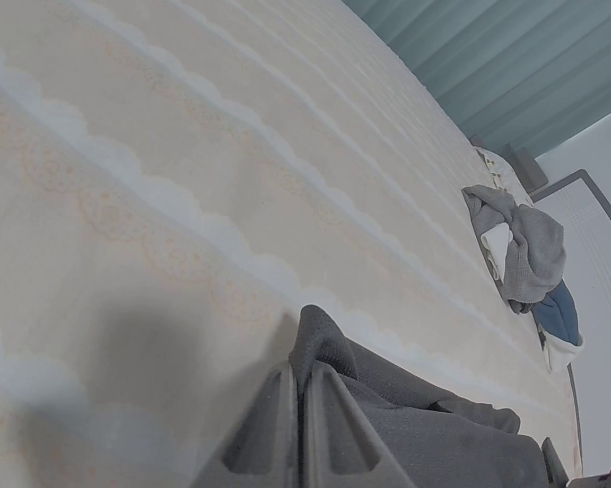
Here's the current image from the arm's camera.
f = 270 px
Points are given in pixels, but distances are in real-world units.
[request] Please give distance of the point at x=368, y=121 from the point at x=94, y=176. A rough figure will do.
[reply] roughly 27 centimetres
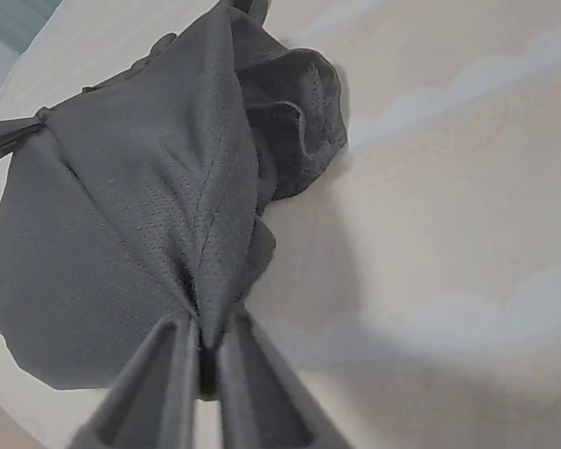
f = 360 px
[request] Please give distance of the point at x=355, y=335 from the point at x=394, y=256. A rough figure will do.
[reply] roughly 3 centimetres
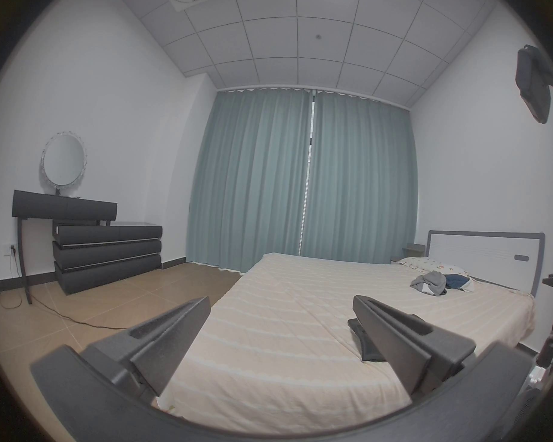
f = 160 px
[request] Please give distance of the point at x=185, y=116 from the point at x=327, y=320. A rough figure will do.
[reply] roughly 256 centimetres
